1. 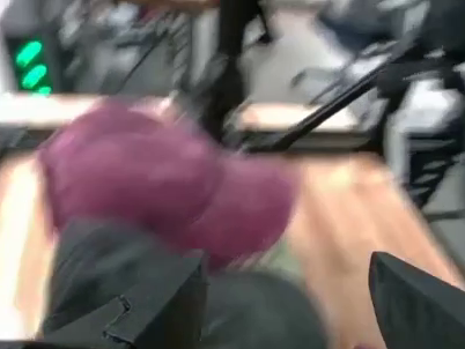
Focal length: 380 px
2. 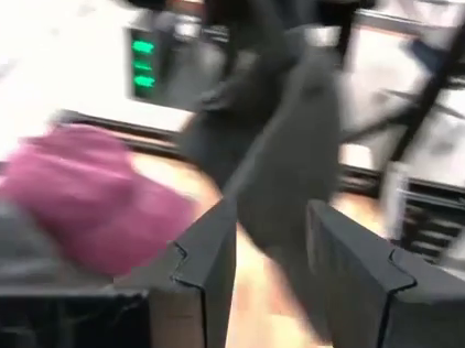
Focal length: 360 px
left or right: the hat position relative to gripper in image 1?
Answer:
Left
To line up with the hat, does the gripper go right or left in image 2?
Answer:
Left
